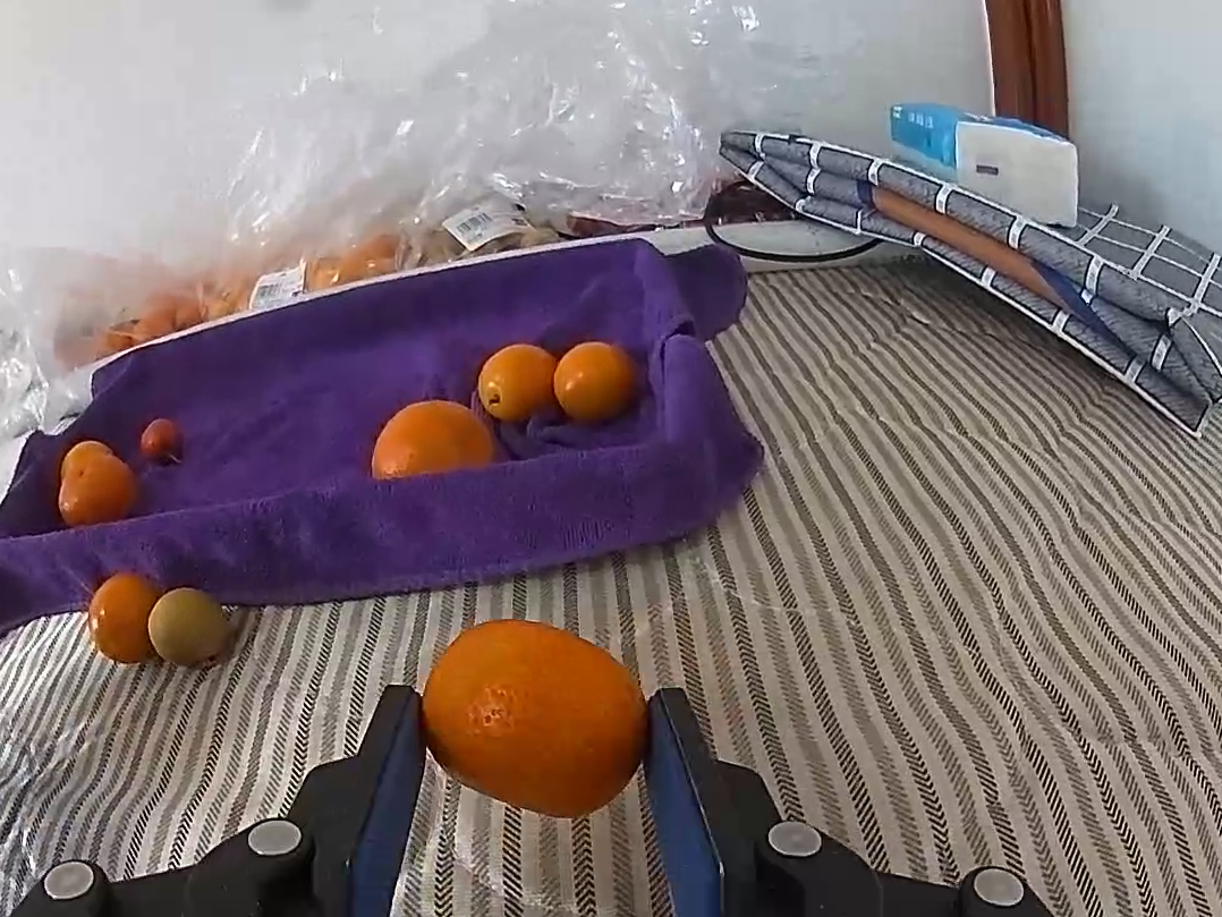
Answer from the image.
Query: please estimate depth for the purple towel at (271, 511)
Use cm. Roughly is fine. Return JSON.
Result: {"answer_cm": 22}
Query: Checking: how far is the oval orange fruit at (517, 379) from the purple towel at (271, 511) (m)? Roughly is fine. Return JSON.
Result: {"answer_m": 0.11}
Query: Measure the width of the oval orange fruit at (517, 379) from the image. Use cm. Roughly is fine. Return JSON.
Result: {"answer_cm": 3}
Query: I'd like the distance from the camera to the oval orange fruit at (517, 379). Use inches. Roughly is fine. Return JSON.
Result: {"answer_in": 11}
